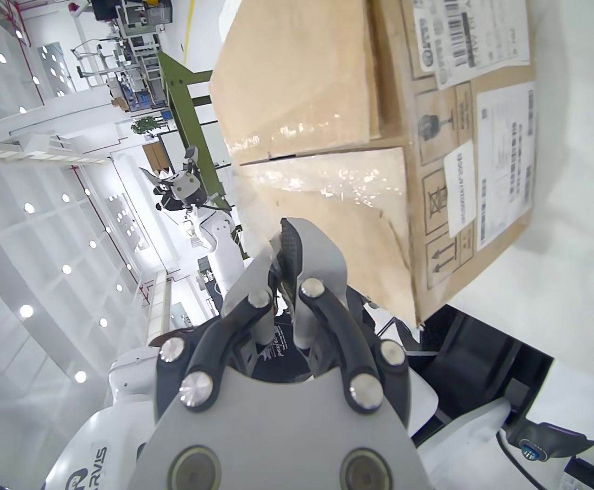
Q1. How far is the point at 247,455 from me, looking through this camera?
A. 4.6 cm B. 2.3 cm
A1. A.

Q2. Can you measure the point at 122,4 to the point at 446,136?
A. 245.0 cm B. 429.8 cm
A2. B.

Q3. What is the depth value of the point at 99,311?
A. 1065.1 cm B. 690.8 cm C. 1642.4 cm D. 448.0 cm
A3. D.

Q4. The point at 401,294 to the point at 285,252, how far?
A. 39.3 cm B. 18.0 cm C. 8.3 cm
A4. C.

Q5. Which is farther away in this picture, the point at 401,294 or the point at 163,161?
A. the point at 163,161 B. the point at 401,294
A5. A.

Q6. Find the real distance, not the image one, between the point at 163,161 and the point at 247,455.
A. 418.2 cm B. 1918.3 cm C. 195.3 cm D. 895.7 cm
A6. C.

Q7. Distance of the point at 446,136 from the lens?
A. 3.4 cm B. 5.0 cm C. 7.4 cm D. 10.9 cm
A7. D.

